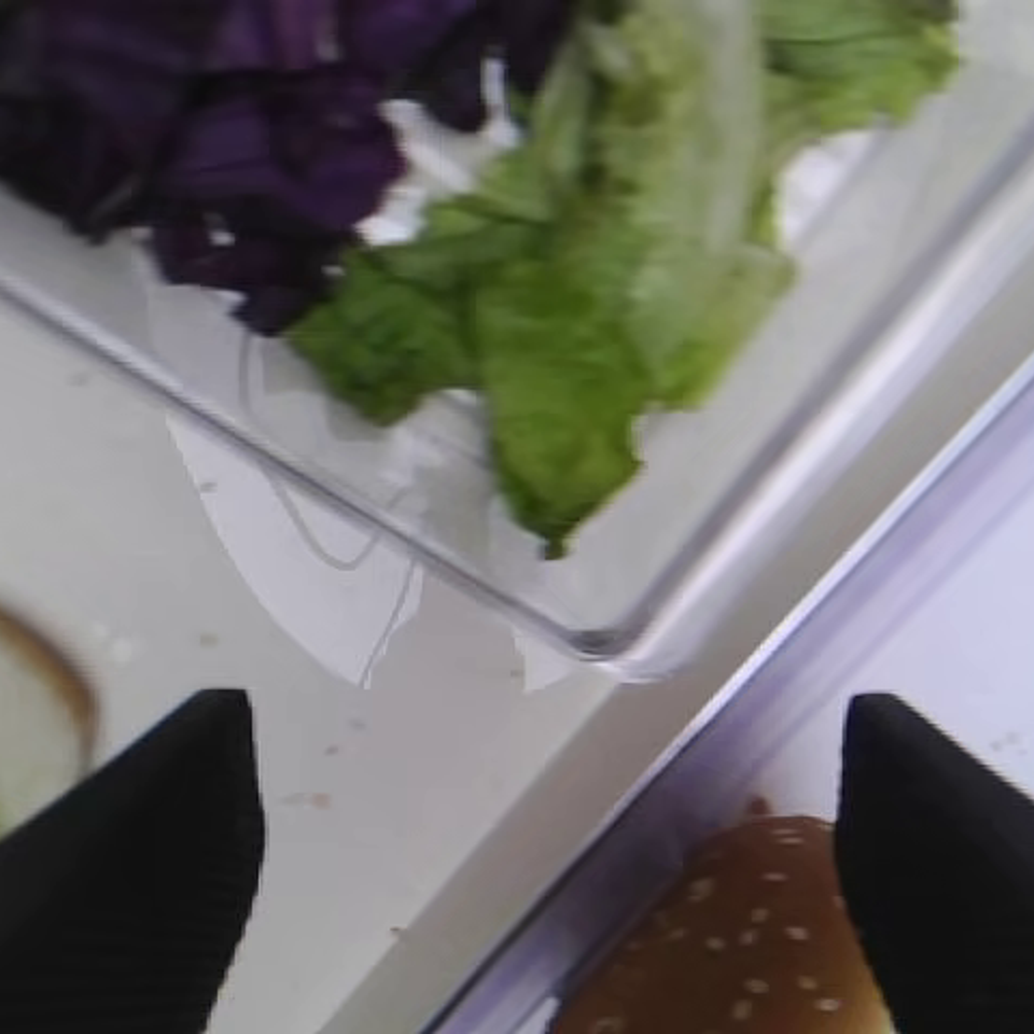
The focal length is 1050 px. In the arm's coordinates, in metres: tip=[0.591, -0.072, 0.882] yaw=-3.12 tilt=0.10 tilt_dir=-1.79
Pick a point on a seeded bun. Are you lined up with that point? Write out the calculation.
Seeded bun: pixel (718, 946)
Going straight down, the gripper lands at: (537, 558)
Offset right in the image ~ 0.033 m
Offset up in the image ~ -0.066 m
Image right, in the arm's axes = (cos(yaw), sin(yaw)) = (cos(-3.12), sin(-3.12)) = (-1.000, -0.022)
Image up, in the arm's axes = (-sin(yaw), cos(yaw)) = (0.022, -1.000)
Move = offset right * image right + offset up * image up = 0.033 * (-1.000, -0.022) + (-0.066) * (0.022, -1.000) = (-0.034, 0.065) m
Target = tip + move = (0.591, -0.072) + (-0.034, 0.065) = (0.557, -0.007) m
Length of the move = sqrt((-0.034)**2 + 0.065**2) = 0.073 m
Lined up (within 0.02 m)? 0.073 >= 0.02, so no
